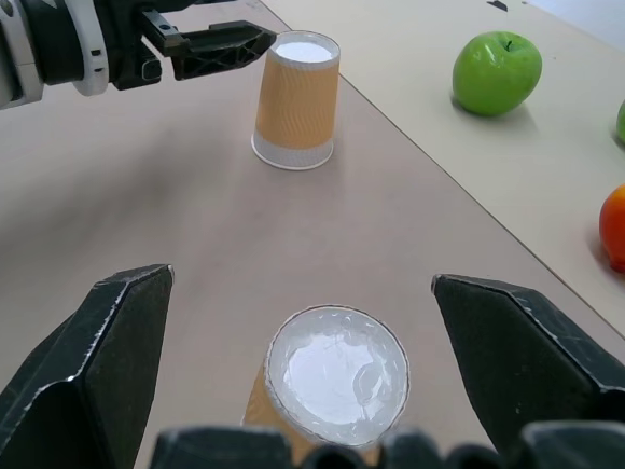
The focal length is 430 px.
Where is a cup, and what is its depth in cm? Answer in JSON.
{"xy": [337, 373], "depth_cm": 15.2}
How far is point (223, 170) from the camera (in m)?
0.357
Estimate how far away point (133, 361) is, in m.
0.074
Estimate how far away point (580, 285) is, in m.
0.296
